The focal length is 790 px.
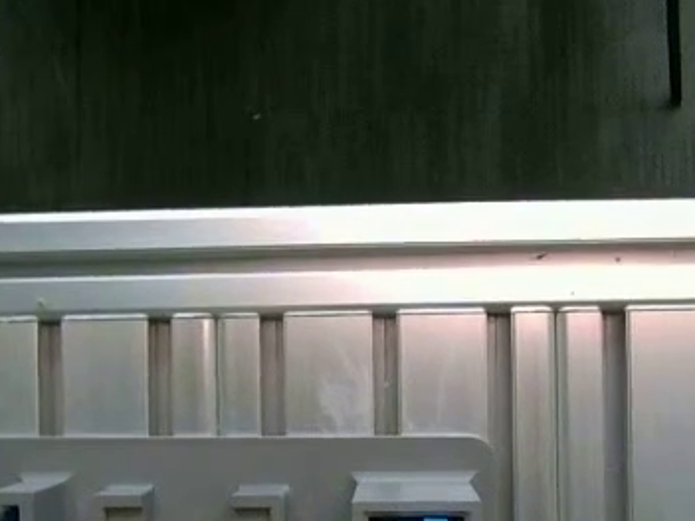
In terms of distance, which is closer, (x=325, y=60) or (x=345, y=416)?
(x=345, y=416)

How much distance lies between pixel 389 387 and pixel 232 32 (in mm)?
972

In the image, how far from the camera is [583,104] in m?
1.12

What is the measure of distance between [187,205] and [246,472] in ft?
2.95

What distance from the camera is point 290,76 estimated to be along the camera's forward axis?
1.14 metres

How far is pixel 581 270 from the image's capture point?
0.27m

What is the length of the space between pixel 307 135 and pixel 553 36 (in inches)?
14.65

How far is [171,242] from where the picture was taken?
11.07 inches

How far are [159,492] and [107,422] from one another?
0.03 meters

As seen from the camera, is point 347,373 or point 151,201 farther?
point 151,201

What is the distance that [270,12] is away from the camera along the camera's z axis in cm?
115.9

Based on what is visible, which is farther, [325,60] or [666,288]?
[325,60]

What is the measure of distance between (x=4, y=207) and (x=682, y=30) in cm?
99.1

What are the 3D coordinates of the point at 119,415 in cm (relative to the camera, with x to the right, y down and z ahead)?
(-8.0, 5.4, 27.4)

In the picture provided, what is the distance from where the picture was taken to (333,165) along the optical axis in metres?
1.12

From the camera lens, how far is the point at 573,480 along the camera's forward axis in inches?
10.34

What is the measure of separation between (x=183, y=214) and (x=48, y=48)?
1.00 meters

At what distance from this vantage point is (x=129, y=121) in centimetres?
114.9

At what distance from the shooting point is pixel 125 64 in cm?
116.1

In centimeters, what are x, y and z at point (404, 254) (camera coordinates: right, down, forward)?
(2.0, -0.2, 27.8)

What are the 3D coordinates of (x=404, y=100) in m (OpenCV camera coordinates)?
(0.081, -0.222, 1.130)
